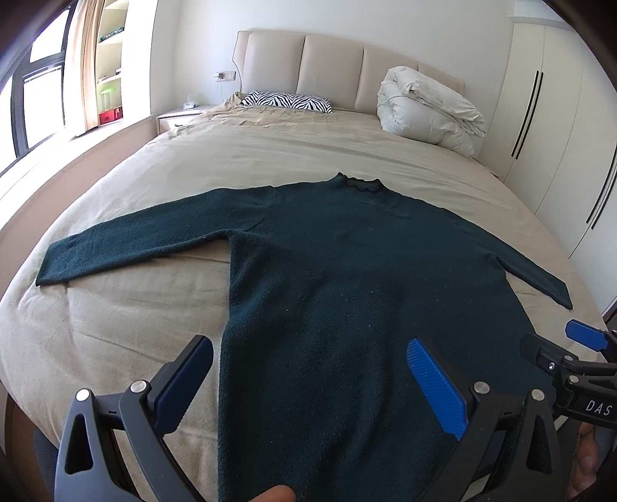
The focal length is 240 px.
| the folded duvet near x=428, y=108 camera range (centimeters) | 99.7 |
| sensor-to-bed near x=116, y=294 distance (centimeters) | 22.6 |
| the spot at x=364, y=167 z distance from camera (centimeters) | 62.2 |
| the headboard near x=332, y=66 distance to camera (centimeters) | 135.2 |
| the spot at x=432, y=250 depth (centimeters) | 36.8 |
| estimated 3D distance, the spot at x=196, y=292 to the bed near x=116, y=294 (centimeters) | 11.7 |
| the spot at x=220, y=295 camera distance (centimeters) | 25.7 |
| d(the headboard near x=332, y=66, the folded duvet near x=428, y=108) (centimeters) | 90.7 |
